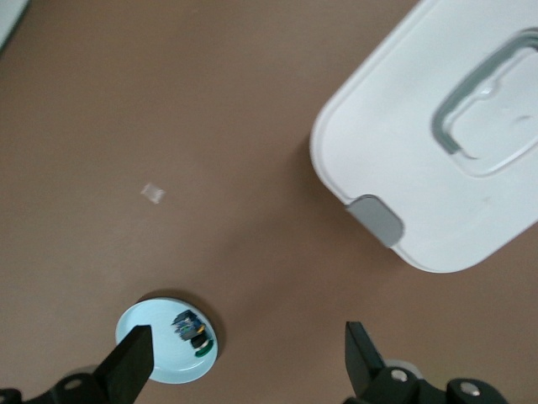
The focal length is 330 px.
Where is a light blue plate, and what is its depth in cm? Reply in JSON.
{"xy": [176, 366], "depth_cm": 61.3}
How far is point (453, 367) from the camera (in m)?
0.57
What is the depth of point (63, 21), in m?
0.45
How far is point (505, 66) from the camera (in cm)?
28.8
